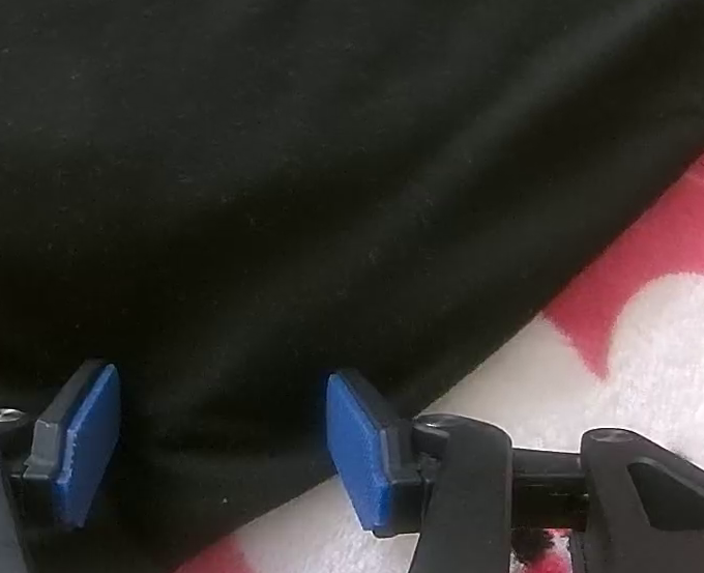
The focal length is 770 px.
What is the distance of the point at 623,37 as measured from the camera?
229 millimetres

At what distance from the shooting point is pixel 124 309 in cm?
14.9

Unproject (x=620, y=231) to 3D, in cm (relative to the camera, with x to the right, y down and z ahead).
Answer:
(7.4, -1.4, 20.5)

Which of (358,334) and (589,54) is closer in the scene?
(358,334)

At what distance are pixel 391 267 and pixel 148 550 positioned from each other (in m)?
0.079

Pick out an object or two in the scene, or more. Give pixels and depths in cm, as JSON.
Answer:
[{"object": "black garment", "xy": [221, 61], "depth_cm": 18.0}]

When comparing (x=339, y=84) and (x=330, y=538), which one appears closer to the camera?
(x=330, y=538)

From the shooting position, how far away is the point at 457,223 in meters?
0.181

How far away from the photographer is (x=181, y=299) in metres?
0.154

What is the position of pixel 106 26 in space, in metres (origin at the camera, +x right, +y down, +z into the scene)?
(-0.059, -0.063, 0.175)

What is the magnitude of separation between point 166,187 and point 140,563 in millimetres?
77

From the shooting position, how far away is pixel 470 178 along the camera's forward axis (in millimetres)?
187

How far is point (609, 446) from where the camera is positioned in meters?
0.105

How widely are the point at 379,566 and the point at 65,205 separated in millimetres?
98

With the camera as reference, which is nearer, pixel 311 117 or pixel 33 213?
pixel 33 213

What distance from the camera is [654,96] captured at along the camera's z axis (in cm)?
22.8

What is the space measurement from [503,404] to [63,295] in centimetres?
9.8

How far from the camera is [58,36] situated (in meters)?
0.170
